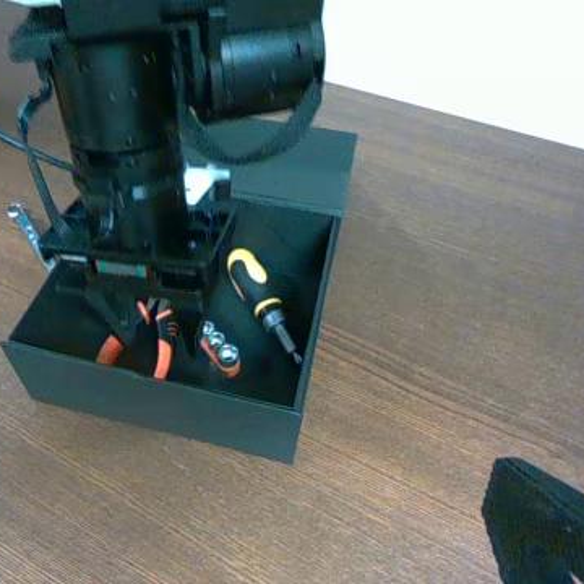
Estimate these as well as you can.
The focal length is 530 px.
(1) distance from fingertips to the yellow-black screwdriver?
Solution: ~36.1 cm
